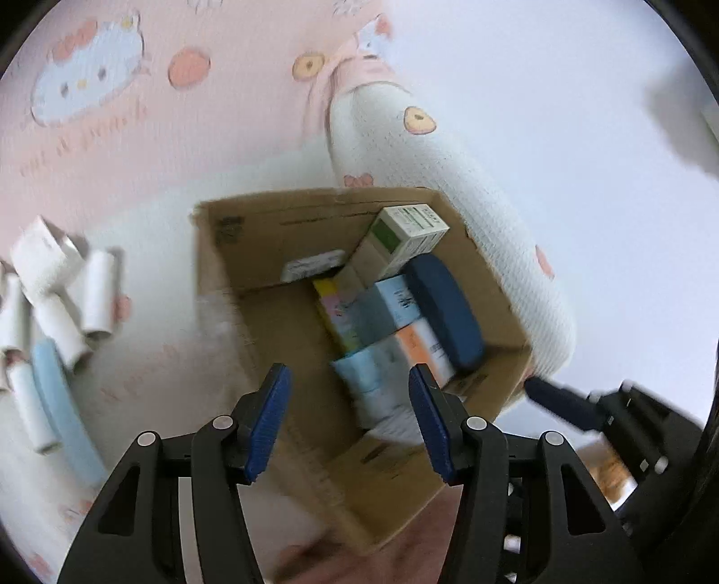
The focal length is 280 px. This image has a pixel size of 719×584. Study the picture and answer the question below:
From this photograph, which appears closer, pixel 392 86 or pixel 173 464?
pixel 173 464

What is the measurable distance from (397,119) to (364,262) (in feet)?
0.73

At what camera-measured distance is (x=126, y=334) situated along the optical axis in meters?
0.26

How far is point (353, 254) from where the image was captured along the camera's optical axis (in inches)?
13.57

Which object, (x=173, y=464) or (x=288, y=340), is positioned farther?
(x=288, y=340)

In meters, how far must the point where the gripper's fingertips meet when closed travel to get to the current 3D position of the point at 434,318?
0.20

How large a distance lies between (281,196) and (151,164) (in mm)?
284

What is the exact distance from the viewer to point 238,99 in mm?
340

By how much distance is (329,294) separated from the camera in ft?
1.21

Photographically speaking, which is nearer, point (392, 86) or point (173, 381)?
point (173, 381)

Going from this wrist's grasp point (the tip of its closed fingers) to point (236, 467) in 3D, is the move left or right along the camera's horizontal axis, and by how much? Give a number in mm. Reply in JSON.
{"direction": "left", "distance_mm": 32}

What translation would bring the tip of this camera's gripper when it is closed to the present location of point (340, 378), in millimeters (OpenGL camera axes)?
(-16, -64, -215)

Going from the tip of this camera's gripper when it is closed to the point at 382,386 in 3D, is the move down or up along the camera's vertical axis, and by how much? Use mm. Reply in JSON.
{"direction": "down", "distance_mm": 66}

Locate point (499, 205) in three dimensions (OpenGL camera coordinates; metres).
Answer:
(0.204, 0.134, -0.331)

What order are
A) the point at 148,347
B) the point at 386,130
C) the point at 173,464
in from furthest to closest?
the point at 386,130 → the point at 148,347 → the point at 173,464

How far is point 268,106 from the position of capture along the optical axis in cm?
38.2

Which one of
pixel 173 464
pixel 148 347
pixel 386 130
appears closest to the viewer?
pixel 173 464

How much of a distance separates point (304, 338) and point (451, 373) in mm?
190

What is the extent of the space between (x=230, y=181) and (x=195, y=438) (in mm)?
447

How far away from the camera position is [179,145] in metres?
0.32

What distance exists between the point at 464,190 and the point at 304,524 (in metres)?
0.48

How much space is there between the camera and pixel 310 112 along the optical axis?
0.39m

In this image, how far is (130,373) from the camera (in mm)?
243

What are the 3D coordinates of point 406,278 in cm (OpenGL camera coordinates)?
(6.4, 2.7, -32.9)

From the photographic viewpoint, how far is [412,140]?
0.33 meters

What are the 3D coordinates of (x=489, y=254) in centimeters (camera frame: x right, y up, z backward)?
(17.6, 6.1, -32.4)

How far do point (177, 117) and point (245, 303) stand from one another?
1.037 ft
